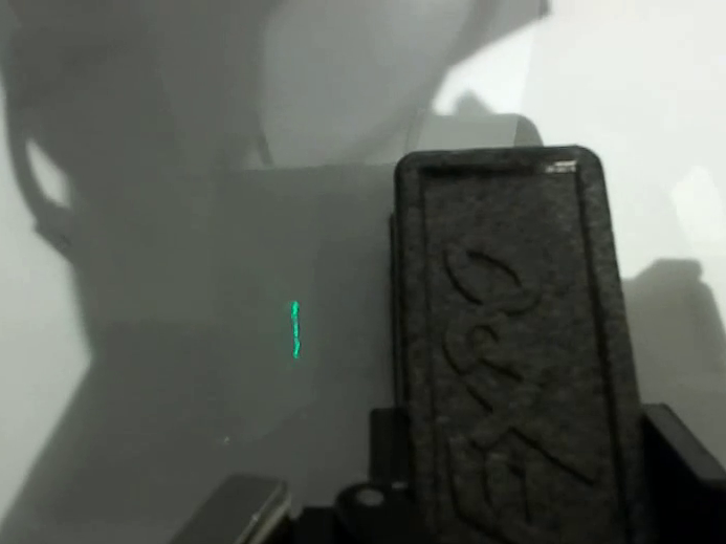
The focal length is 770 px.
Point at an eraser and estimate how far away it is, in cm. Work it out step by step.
Location: (511, 333)
Opposite edges: (396, 400), (634, 370)
Size in pixels = √((634 − 396)² + (400 − 370)²) = 240 px
True size ≈ 4.8 cm
Depth = focal length × true size / size in pixels = 770 × 4.8 / 240 = 15.4 cm
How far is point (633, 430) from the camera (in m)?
0.150
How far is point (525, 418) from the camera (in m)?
0.151
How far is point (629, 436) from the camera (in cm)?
14.9
